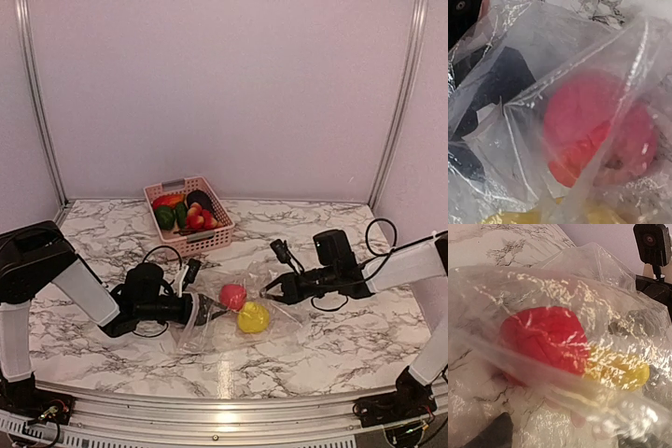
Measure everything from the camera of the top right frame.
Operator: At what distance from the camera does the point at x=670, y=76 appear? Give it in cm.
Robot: 15.6 cm
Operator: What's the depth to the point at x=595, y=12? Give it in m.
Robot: 0.239 m
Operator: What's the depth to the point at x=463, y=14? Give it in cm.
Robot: 16.6 cm
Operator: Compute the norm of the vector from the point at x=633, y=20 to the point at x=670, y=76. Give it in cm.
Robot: 6.7 cm
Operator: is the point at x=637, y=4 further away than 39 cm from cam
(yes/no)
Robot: no
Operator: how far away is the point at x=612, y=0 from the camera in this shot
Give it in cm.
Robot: 22.8 cm
